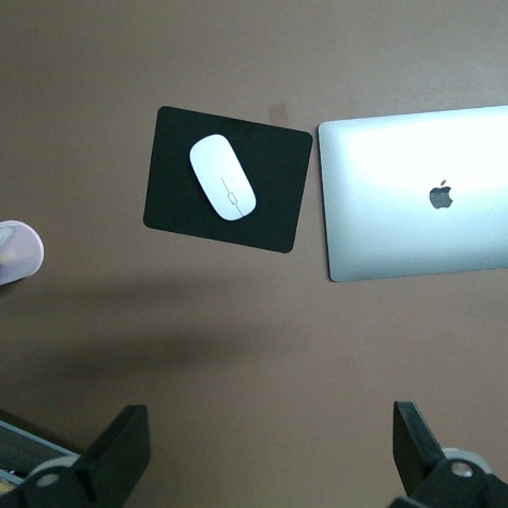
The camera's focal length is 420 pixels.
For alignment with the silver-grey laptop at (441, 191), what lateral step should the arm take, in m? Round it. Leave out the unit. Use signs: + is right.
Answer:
0.19
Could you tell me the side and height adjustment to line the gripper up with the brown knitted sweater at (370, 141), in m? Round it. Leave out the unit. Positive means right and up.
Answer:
Not in this picture
